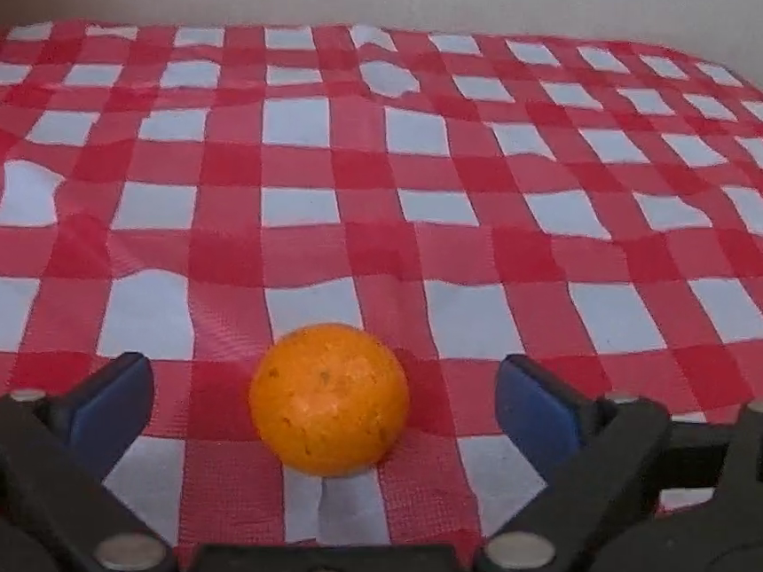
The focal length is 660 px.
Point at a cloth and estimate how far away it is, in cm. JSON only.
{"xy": [612, 211], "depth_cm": 27.1}
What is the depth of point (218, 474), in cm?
15.7
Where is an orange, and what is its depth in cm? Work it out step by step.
Pixel: (326, 391)
Edge pixels: (249, 399), (408, 399)
Span in pixels = 408 - 249 = 159 px
Actual span ≈ 3.8 cm
Depth = focal length × actual span / span in pixels = 660 × 3.8 / 159 = 15.8 cm
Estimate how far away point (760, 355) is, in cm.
20.2
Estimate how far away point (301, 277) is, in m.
0.223
